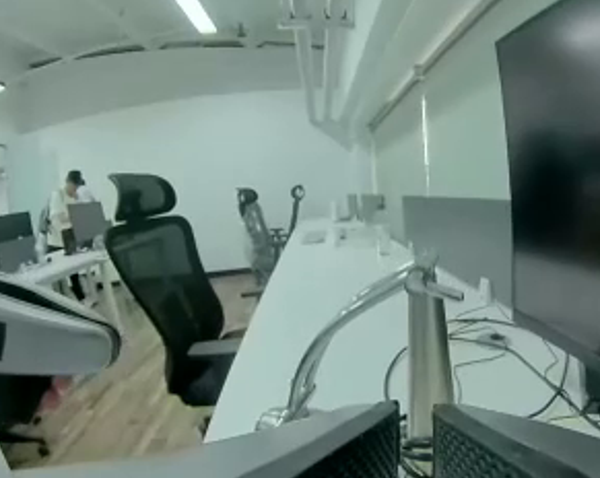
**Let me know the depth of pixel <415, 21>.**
130.5 cm

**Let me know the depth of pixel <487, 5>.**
86.2 cm

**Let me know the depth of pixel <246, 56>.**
446.0 cm

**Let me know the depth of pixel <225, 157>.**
459.4 cm

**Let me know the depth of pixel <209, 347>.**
98.6 cm

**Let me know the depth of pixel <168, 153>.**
463.8 cm

